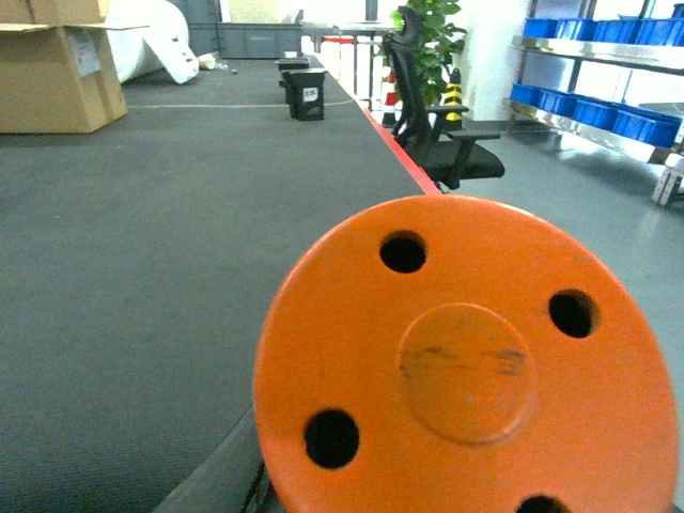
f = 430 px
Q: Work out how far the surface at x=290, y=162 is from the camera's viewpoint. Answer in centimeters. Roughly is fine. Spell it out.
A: Ninety-three centimetres.
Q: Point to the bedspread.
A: No bedspread visible.
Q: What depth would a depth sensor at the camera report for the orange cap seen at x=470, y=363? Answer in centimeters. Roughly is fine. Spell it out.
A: Seven centimetres.
